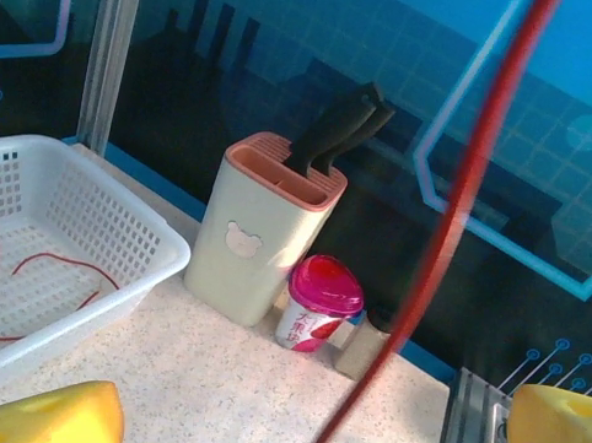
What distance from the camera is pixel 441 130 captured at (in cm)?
62.1

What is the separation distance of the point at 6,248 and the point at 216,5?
1.390 feet

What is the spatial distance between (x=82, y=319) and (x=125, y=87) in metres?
0.508

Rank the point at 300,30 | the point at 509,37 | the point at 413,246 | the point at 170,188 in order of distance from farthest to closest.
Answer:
the point at 170,188 > the point at 413,246 > the point at 300,30 > the point at 509,37

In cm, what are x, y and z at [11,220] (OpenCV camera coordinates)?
(-34.7, -0.1, 58.7)

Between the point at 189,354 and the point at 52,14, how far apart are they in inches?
19.56

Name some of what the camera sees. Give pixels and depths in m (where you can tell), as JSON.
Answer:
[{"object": "pink cup", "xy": [321, 303], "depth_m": 0.554}, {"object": "cream knife block", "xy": [263, 237], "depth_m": 0.546}, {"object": "red cable", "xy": [453, 199]}, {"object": "white basket", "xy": [97, 261], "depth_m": 0.583}]

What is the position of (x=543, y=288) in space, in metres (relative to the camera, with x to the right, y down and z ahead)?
(0.338, 0.092, 0.639)

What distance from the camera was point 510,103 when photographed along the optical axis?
576 millimetres

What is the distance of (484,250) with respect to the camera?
654 mm

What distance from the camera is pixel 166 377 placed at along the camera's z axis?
513mm

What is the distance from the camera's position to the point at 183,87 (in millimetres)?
755

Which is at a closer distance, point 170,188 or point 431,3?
point 431,3

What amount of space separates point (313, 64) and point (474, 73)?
211 mm

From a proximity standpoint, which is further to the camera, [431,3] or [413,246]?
[413,246]

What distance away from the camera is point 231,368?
55.6 centimetres

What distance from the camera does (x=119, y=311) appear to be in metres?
0.498

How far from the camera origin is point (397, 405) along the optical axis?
613mm
